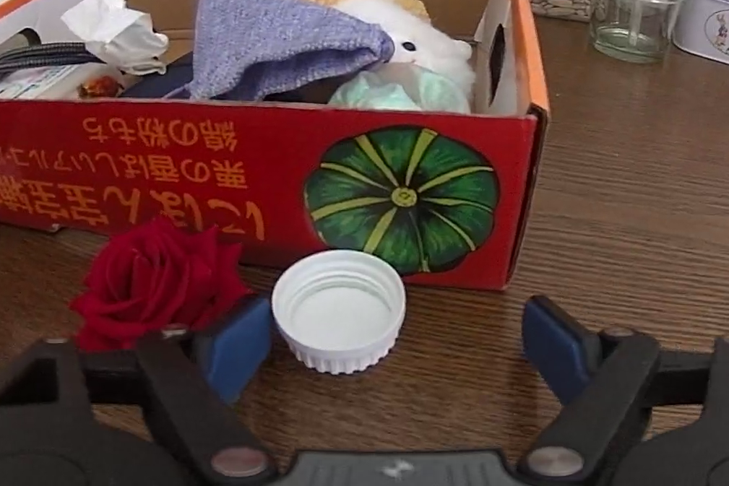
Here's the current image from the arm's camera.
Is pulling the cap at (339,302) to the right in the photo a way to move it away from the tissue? Yes.
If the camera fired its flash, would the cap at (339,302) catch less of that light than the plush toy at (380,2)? No.
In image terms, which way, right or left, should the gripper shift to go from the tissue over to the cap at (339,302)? Right.
